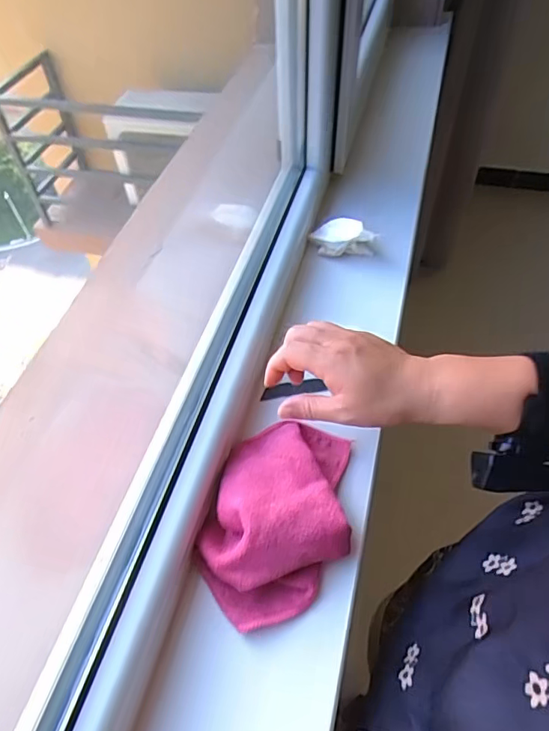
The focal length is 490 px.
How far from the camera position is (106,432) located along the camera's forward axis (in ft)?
1.549

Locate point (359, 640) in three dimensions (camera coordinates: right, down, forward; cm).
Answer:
(12.4, 40.5, 71.1)

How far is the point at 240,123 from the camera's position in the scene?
34.76 inches

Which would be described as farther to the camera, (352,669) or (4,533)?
(352,669)

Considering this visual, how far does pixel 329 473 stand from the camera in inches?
16.58

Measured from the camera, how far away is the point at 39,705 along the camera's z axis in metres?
0.297

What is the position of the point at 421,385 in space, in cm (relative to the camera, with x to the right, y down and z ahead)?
(11.0, 1.6, 37.1)

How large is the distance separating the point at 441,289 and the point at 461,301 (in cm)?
12.1

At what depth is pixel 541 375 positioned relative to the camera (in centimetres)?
36.0

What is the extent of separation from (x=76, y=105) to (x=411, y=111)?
149.6 cm

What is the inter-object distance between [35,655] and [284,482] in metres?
0.234

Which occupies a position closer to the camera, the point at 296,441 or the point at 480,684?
the point at 480,684

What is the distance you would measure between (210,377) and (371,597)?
489mm

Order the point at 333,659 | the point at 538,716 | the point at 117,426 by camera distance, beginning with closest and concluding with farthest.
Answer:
the point at 538,716 < the point at 333,659 < the point at 117,426

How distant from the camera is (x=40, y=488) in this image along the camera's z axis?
0.452 metres

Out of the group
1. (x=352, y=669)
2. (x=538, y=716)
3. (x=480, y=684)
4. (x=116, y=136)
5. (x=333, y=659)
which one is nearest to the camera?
(x=538, y=716)

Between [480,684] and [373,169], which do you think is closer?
[480,684]

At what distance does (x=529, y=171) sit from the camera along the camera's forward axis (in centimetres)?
219.9

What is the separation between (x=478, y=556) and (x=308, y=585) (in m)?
0.144

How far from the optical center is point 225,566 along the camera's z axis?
35.2 centimetres

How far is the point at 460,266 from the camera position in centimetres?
200.3

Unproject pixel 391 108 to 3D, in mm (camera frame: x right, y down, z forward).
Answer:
(278, -611, 1197)

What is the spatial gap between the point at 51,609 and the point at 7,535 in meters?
0.084
